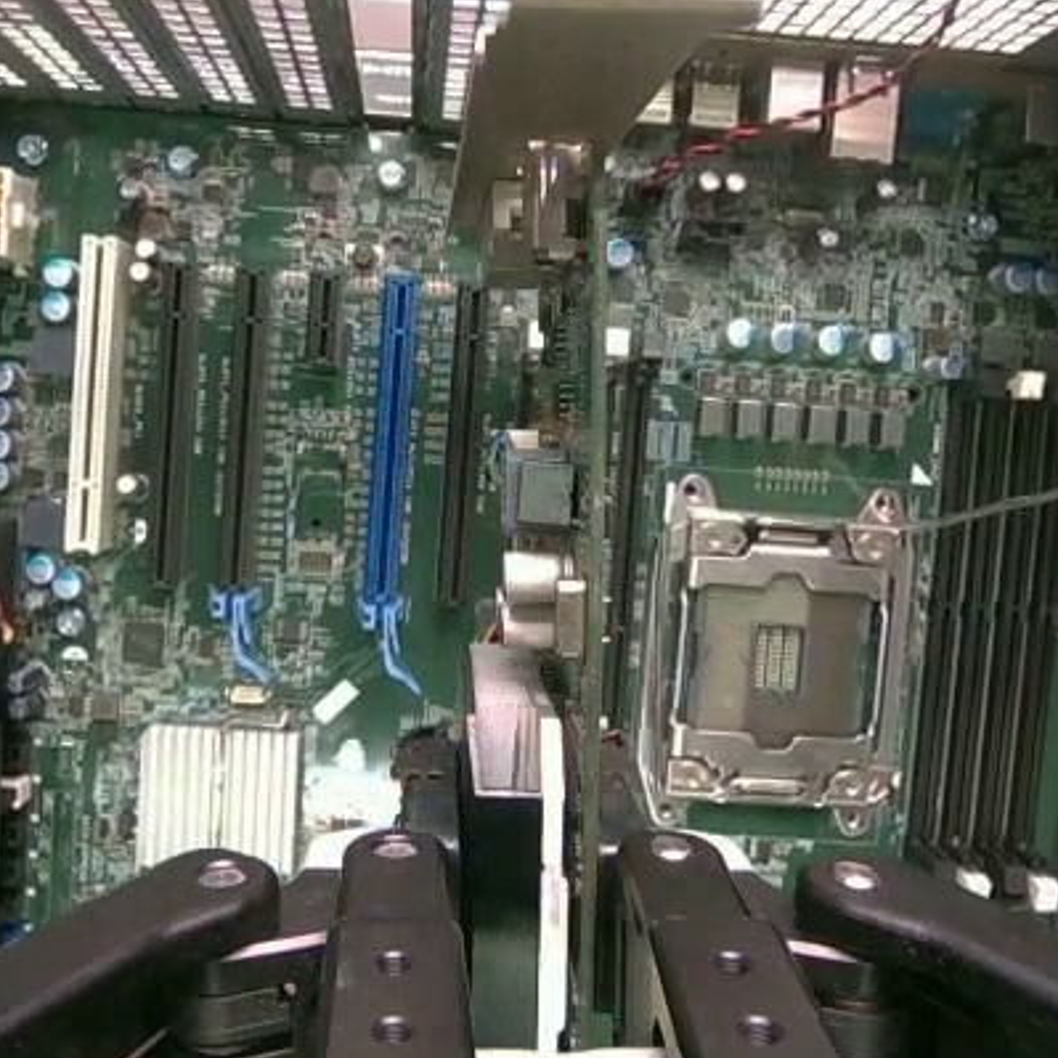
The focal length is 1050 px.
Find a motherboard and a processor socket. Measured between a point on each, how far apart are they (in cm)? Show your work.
Motherboard: pixel (308, 460), depth ≈ 29.5 cm
Processor socket: pixel (775, 645), depth ≈ 29.9 cm
Offset across the image ≈ 14.4 cm
Depth offset = 29.9 − 29.5 = 0.4 cm
Straight-line distance = √(offset across the image² + depth offset²) = √(14.4² + 0.4²) = 14.4 cm
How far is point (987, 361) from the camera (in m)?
0.30
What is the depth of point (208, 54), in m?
0.24
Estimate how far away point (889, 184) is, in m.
0.29
